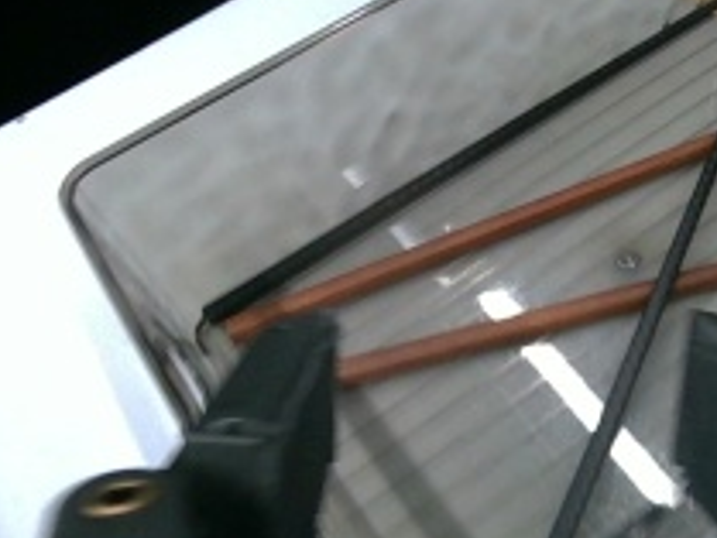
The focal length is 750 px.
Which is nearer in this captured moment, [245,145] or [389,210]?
[245,145]

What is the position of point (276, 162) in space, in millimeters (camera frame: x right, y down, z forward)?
(-25, -32, 236)

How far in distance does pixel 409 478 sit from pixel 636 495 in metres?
0.063

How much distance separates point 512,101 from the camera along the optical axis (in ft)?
0.891

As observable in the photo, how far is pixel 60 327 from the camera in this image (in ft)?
0.906

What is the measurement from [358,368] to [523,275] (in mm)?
61

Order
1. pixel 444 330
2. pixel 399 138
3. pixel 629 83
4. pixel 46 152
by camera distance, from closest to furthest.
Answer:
pixel 444 330 → pixel 399 138 → pixel 629 83 → pixel 46 152

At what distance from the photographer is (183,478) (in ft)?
0.245

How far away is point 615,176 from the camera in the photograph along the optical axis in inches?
9.83

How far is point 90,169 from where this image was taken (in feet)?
0.662

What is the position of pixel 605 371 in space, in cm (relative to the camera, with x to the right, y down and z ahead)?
(7.3, 3.1, 21.4)

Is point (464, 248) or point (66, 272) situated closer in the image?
point (464, 248)

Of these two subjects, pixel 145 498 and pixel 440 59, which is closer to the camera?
pixel 145 498

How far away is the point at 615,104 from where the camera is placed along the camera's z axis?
10.77 inches

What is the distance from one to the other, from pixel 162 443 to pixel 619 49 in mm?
219

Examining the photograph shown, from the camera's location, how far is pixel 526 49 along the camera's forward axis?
25.9 centimetres

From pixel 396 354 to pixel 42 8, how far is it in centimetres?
25.5

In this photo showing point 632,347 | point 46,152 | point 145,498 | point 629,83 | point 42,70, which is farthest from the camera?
point 42,70

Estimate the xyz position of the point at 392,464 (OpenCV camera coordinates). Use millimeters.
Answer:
(10, 57, 214)

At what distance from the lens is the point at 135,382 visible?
0.834 ft

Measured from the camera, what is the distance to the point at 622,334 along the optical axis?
0.220 meters

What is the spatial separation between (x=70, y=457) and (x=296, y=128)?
12.6cm

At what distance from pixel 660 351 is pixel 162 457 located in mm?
155
